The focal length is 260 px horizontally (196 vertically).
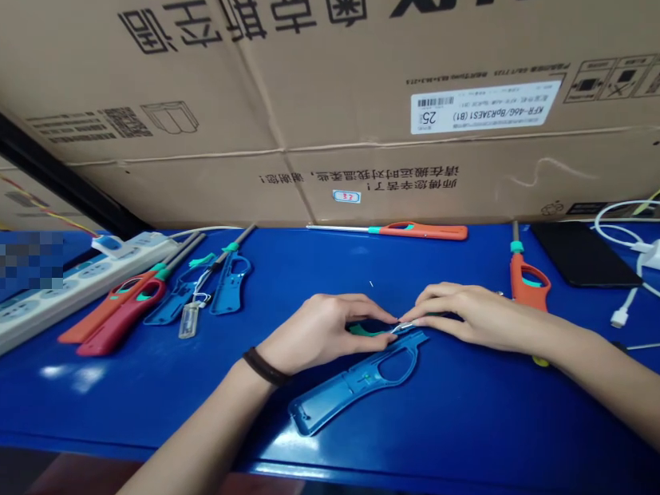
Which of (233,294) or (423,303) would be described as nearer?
(423,303)

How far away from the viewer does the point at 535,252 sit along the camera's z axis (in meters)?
0.33

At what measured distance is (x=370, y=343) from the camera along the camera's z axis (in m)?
0.23

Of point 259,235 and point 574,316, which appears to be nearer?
point 574,316

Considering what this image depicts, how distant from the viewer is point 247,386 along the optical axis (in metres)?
0.20

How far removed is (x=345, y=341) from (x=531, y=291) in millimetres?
223

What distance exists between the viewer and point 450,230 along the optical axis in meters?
0.38

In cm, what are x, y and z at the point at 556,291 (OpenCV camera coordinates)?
(27.1, 6.8, 26.3)

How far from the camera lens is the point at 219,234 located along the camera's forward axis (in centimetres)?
53.8

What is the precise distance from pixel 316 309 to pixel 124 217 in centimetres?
54.9

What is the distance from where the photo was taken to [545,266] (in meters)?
0.30

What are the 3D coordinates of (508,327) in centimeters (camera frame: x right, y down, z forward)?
(14.5, 8.7, 18.3)

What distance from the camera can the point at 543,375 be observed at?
7.73 inches

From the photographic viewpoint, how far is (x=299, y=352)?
0.21 meters

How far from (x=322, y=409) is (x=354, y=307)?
11.8cm

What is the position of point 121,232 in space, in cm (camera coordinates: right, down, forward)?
(-40.6, -3.7, 59.6)

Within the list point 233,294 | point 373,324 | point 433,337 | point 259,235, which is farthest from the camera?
point 259,235

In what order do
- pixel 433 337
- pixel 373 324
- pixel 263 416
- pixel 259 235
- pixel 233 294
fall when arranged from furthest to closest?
pixel 259 235 → pixel 233 294 → pixel 373 324 → pixel 433 337 → pixel 263 416

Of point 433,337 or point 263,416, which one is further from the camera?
point 433,337

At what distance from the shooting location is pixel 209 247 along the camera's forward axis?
51.0cm

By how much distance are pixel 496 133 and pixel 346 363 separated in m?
0.38

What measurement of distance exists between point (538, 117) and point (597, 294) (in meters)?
0.28

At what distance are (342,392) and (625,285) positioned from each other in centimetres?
36.0
